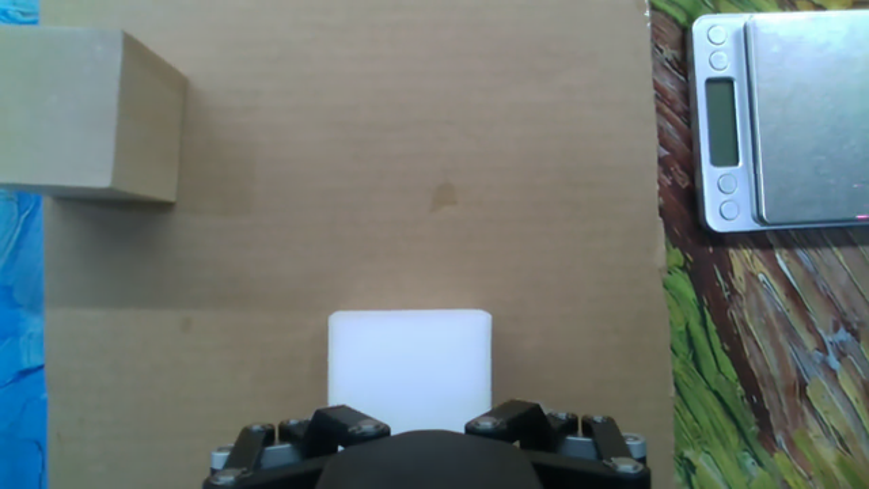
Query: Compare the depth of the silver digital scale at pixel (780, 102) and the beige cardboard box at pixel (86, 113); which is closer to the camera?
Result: beige cardboard box
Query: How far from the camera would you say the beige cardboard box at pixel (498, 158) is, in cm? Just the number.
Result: 29.1
